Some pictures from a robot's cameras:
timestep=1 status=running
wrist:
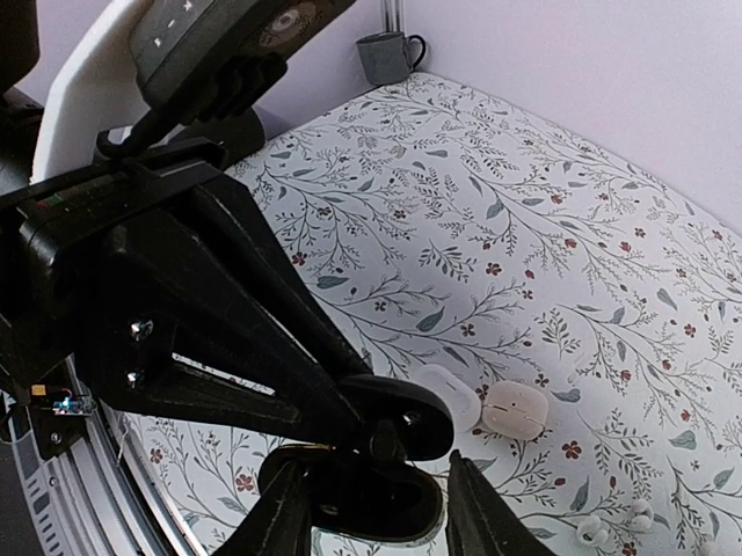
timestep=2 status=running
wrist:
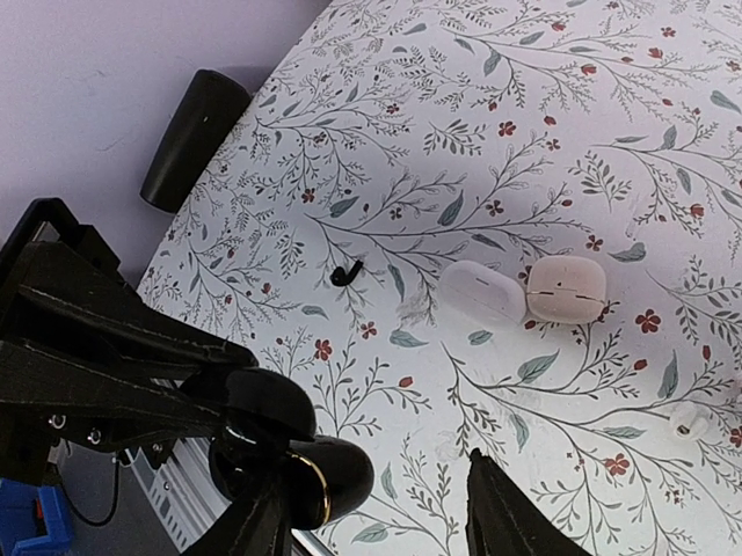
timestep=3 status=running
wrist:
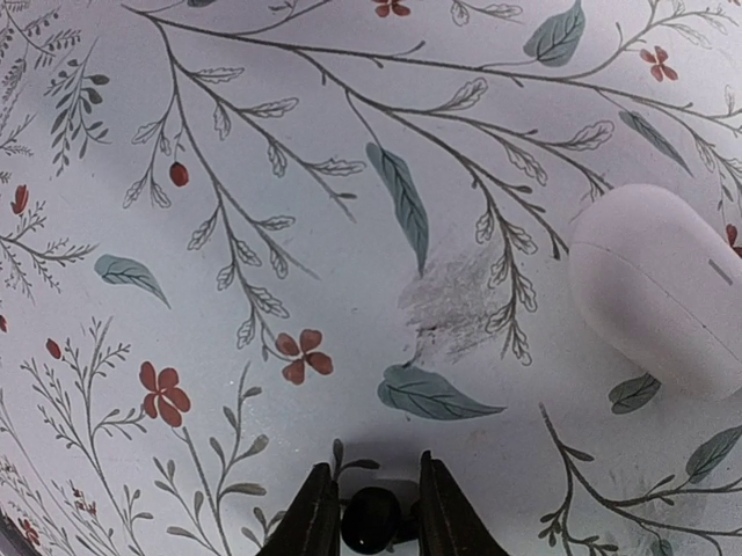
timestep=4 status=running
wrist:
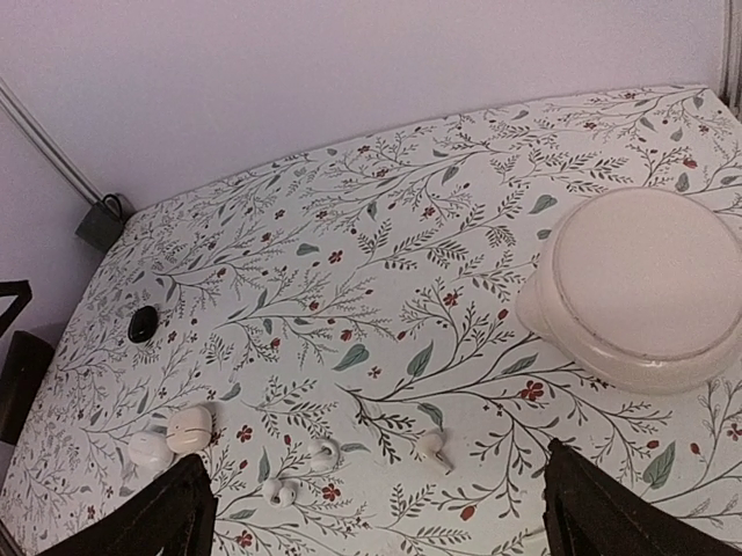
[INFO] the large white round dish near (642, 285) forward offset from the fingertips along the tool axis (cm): 14
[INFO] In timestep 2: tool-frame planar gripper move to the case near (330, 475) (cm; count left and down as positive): +1, -1
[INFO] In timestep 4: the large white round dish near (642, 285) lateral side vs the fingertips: right
